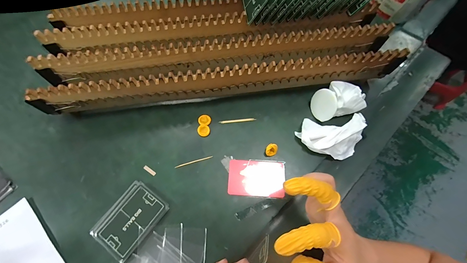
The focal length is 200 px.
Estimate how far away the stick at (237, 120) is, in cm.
35.1
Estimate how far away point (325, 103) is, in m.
0.338
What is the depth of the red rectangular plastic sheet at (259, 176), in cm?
31.5
